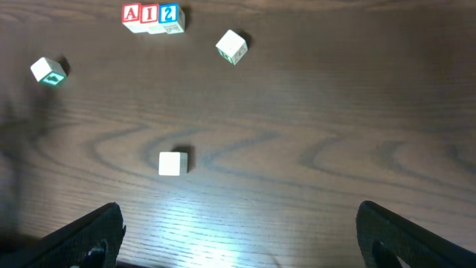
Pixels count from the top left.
Q1. distance camera the red-lettered block located at [136, 24]
A1. 14.2 inches

Q2. Determine the physical width of the pale block located at [172, 159].
A2. 1.5 inches

Q3. How far is the pale block located at [172, 159] from me, looking through this camera?
A3. 12.6 inches

Q4. Next, the distance between the red-lettered block located at [136, 24] and the pale block located at [172, 159].
A4. 8.4 inches

